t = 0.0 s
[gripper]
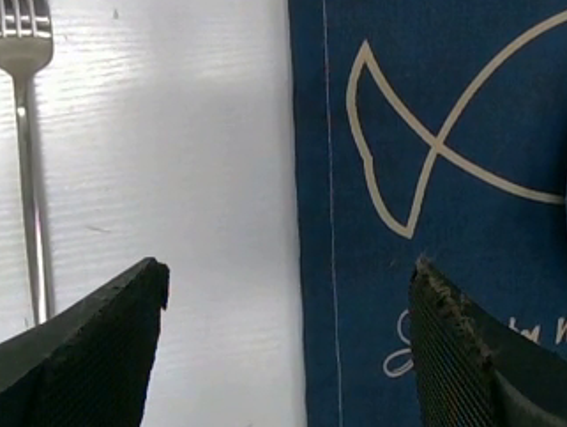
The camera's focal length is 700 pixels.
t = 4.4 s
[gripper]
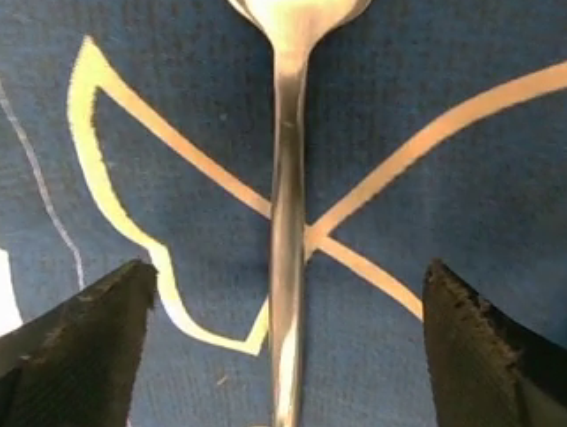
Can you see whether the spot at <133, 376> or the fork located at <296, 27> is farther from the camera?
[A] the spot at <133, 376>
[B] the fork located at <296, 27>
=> [A]
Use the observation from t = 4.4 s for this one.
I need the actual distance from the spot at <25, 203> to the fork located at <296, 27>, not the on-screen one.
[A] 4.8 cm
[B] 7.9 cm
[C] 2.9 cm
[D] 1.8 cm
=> [B]
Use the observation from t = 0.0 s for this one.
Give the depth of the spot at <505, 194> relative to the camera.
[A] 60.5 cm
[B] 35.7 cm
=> [B]
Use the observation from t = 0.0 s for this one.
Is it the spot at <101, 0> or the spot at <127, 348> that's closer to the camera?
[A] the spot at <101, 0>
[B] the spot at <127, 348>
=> [B]
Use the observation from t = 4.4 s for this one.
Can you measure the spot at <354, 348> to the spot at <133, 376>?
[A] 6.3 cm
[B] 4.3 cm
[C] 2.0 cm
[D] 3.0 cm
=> [A]
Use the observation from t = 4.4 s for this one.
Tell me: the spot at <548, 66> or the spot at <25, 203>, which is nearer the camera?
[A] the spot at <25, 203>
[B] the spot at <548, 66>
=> [B]
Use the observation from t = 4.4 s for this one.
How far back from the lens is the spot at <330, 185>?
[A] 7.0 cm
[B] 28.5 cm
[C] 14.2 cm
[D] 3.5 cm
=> [C]
